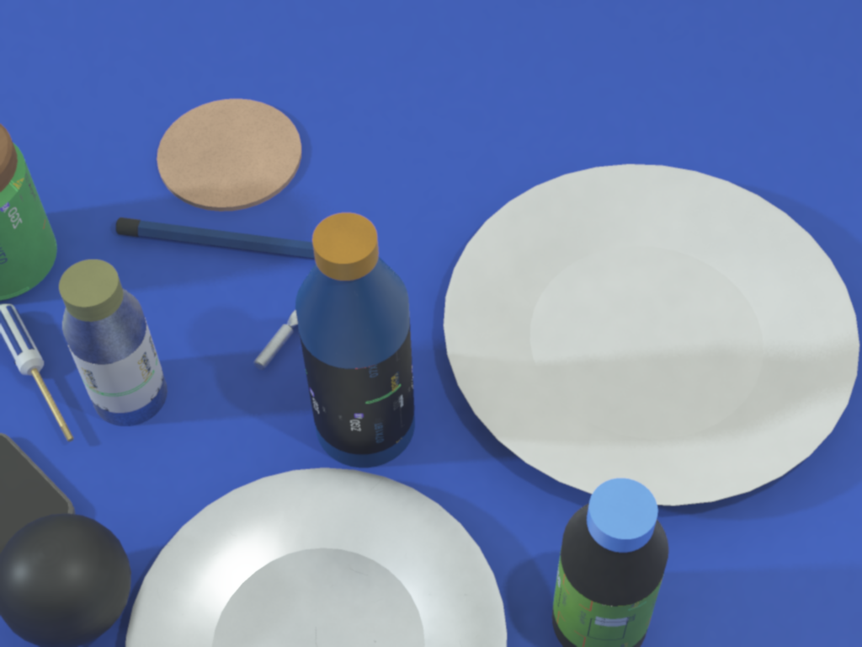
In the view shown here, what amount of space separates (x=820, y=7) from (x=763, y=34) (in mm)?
50

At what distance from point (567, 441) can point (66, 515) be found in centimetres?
26.7

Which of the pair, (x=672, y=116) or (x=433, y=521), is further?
(x=672, y=116)

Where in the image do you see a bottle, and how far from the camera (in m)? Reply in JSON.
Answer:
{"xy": [111, 344], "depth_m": 0.717}

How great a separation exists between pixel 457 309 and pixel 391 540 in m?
0.145

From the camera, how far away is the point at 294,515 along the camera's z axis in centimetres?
73.4

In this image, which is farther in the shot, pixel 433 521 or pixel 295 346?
pixel 295 346

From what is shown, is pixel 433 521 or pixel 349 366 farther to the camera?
pixel 433 521

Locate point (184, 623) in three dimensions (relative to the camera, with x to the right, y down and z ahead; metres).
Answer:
(-0.125, 0.152, 0.702)

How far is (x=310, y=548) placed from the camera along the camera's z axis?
2.398 feet

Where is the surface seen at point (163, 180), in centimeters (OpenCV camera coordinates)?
(-17.0, -9.1, 87.8)

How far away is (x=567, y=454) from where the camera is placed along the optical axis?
74.8 cm

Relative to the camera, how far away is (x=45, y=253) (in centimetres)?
82.4

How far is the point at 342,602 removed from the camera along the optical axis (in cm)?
71.3

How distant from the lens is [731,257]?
0.831 meters

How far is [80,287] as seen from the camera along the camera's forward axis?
2.302 feet

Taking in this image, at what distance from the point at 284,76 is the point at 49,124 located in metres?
0.158

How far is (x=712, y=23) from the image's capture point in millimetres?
955
